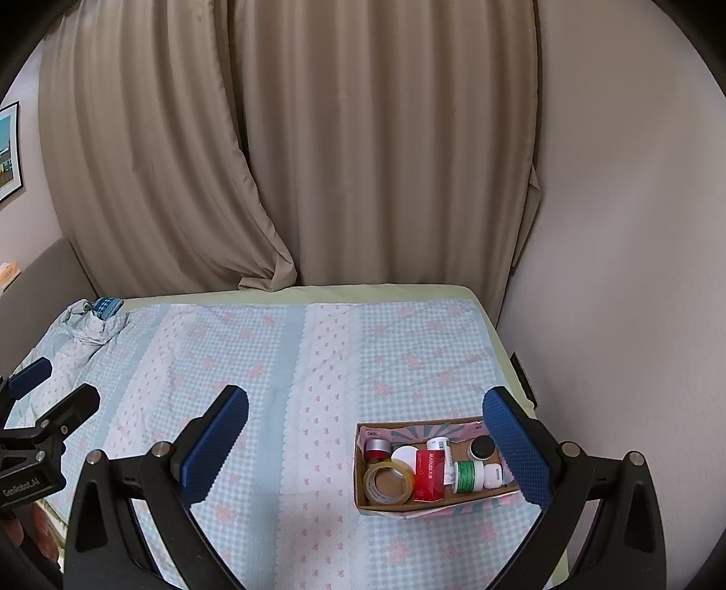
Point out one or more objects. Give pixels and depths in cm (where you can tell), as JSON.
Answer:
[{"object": "white bottle", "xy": [441, 446], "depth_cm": 48.0}, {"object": "wall", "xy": [635, 272]}, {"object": "bed", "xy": [282, 363], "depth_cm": 70.8}, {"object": "green-banded jar", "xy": [468, 476], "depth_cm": 41.0}, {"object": "tape roll", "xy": [388, 483], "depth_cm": 46.1}, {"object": "white lid", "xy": [404, 455], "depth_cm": 47.4}]

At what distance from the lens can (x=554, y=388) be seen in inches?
25.56

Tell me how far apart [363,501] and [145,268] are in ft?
4.106

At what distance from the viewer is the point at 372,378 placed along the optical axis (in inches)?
26.17

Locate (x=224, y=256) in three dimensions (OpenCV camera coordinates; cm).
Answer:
(-51.1, -19.3, 91.5)

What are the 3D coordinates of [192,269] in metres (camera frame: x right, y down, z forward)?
(-0.715, -0.167, 0.995)

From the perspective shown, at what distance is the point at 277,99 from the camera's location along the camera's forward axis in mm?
636

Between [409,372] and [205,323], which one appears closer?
[409,372]

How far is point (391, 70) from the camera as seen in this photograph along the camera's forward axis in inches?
22.49

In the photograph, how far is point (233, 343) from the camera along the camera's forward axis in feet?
2.495

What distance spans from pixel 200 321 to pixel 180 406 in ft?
1.114

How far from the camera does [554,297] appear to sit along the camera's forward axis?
662mm

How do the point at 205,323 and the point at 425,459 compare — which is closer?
the point at 425,459

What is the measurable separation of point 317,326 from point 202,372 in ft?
1.204

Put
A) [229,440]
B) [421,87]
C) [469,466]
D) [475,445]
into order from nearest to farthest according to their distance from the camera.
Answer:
[229,440] < [469,466] < [475,445] < [421,87]

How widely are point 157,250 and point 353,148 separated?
0.858 m

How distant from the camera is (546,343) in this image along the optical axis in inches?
27.73

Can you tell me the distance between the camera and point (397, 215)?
88.5 cm
